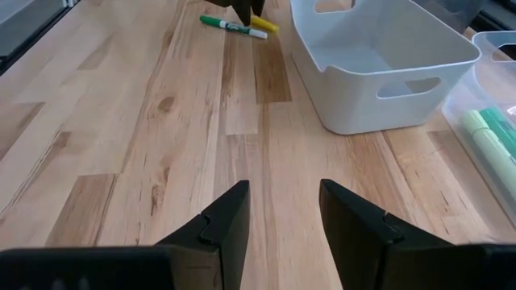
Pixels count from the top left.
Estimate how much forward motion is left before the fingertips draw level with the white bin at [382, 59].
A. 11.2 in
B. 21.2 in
A.
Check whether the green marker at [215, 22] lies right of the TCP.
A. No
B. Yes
A.
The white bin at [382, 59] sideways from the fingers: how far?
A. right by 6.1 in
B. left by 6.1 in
A.
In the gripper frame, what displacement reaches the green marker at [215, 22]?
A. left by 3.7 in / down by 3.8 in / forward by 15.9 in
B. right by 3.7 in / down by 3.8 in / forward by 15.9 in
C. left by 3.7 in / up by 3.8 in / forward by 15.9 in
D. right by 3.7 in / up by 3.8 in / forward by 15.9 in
C.
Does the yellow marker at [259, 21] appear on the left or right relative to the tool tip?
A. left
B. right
A.
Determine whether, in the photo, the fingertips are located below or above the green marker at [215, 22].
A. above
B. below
B.
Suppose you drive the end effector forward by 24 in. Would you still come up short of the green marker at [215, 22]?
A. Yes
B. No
B.
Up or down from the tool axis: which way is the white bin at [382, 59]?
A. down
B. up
B.
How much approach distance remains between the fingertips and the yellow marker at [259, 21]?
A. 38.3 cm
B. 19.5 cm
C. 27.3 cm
A.
